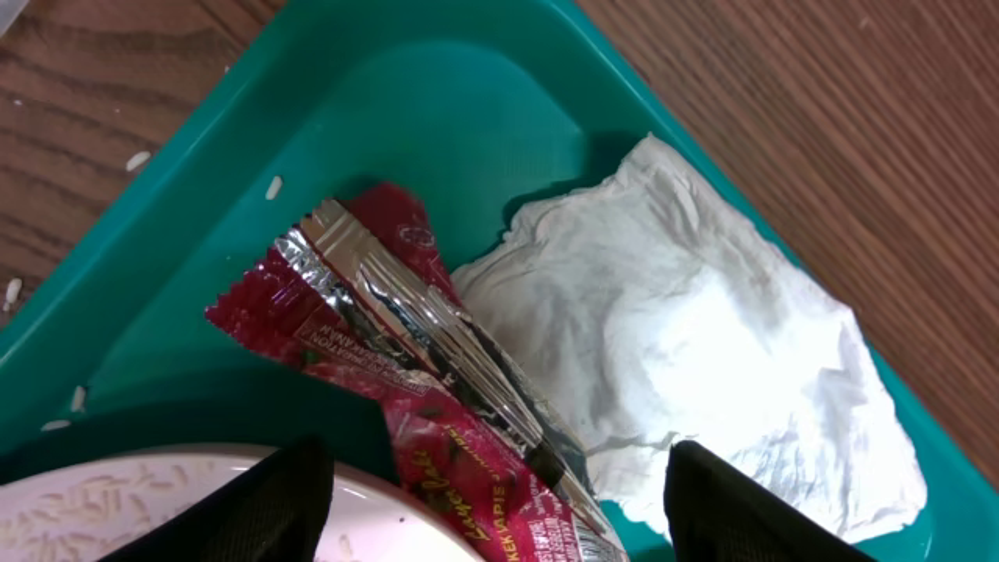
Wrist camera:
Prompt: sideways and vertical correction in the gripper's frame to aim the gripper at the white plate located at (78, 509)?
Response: Left 100 mm, then down 30 mm.

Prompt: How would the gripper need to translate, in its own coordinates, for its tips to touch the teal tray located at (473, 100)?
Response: Left 6 mm, then up 57 mm, then forward 65 mm.

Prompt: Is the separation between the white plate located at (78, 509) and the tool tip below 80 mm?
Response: No.

